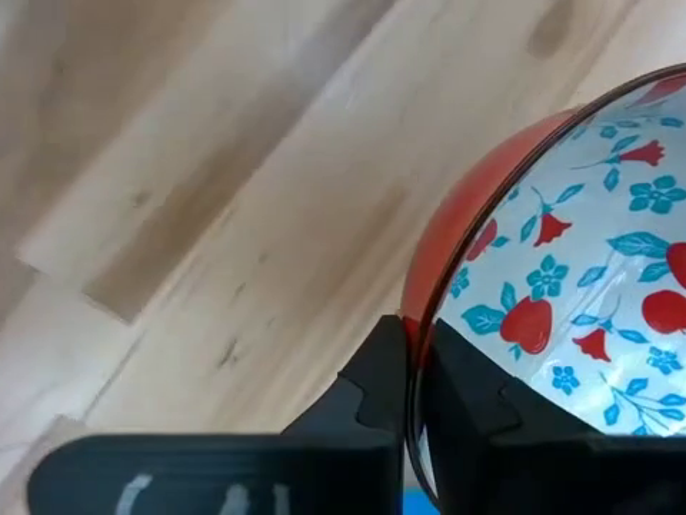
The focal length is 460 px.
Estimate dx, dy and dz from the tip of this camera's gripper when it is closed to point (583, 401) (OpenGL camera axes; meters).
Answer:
(0.059, -0.026, -0.033)

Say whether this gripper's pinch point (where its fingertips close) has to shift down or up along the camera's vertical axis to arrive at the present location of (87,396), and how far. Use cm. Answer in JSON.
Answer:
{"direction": "down", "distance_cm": 3.1}

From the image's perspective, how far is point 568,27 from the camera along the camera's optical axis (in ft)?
0.720

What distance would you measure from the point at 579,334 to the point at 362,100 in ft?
0.401

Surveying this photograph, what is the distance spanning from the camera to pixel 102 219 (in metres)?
0.168

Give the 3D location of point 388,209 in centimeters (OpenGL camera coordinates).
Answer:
(2.0, 2.1, -20.3)

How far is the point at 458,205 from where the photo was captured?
0.095 metres

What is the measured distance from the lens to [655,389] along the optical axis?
5.53 inches

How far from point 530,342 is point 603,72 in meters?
0.170

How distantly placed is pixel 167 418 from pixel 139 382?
0.74 inches

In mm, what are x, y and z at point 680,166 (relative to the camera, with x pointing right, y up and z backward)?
(99, 27, -128)

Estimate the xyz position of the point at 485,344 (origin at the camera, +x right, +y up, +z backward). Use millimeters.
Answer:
(44, -27, -140)

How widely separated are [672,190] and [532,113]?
0.332 feet

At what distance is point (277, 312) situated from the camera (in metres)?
0.195

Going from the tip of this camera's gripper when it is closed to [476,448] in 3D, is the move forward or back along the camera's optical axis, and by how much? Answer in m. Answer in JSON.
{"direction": "back", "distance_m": 0.048}

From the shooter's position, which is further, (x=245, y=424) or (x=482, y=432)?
(x=245, y=424)

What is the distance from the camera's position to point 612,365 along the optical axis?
144 mm

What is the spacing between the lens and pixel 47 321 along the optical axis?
16.8 cm

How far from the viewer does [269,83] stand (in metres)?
0.179

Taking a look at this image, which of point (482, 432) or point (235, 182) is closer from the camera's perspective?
point (482, 432)

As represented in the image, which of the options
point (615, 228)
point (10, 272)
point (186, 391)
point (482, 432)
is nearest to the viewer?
point (482, 432)

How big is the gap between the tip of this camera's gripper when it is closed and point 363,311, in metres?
0.100

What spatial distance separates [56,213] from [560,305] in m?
0.171

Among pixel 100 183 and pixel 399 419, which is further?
pixel 100 183

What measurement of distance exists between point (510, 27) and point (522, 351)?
0.153 m

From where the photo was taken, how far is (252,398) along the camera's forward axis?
0.647 ft

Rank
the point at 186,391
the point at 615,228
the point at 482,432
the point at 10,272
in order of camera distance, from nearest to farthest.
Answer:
the point at 482,432
the point at 615,228
the point at 10,272
the point at 186,391
